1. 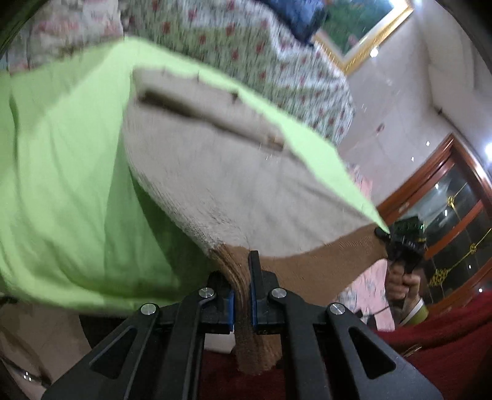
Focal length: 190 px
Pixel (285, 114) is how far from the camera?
811 millimetres
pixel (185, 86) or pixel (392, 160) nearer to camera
Pixel (185, 86)
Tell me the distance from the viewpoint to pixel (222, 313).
68 millimetres
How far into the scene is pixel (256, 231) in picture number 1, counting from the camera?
244 millimetres
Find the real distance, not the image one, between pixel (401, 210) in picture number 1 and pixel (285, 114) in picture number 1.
1832 millimetres
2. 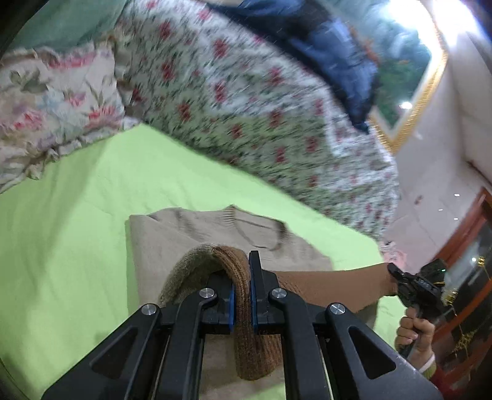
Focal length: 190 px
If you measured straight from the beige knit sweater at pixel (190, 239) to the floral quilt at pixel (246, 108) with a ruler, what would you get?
315 millimetres
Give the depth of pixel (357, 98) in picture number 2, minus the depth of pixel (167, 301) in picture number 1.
291 millimetres
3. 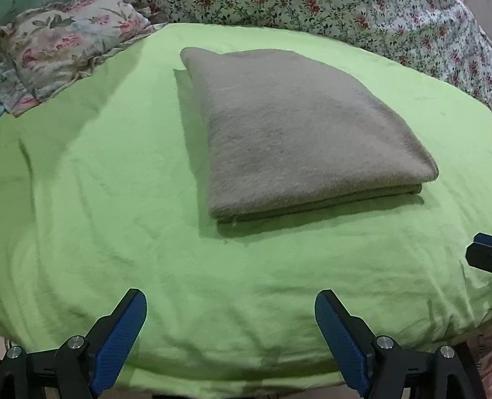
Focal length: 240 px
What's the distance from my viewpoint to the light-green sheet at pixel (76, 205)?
173 millimetres
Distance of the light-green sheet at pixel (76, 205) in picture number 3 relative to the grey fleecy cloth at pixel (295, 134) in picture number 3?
193 millimetres
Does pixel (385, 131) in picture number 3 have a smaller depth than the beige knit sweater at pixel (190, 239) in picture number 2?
Yep
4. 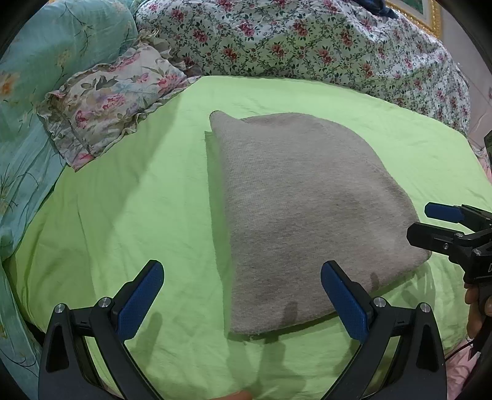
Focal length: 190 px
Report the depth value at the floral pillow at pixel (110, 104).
308 millimetres
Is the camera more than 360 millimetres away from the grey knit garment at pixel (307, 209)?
Nope
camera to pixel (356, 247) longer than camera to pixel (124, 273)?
Nope
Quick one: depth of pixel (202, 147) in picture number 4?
311 millimetres
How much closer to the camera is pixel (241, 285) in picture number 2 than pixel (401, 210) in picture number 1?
1498 millimetres
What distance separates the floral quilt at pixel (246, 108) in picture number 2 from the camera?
399 millimetres
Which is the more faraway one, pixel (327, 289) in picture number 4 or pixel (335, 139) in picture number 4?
Pixel (335, 139) in picture number 4
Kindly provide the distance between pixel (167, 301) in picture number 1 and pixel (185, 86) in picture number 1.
456 millimetres
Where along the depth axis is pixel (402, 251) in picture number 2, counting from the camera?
1478 millimetres
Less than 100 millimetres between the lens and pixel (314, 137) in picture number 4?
Nope
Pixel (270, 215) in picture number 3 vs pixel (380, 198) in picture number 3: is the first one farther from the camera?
Nope
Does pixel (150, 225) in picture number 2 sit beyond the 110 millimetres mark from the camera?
Yep
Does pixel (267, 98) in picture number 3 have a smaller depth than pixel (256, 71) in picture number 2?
Yep
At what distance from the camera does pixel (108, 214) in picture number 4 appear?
228 millimetres
